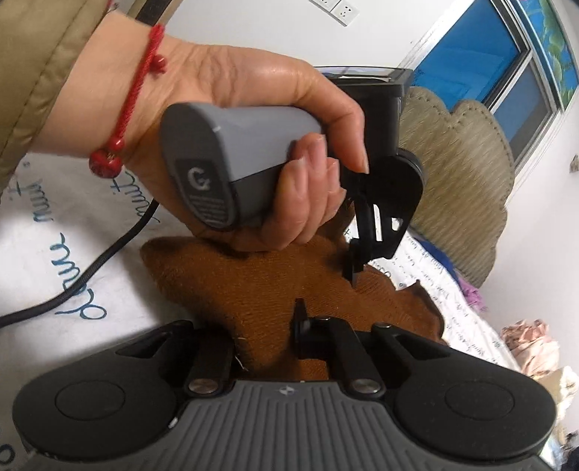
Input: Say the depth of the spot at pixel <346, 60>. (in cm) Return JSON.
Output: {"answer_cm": 90.2}
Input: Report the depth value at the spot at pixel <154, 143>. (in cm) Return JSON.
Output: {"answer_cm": 7.7}
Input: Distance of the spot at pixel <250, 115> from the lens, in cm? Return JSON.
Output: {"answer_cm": 7.6}
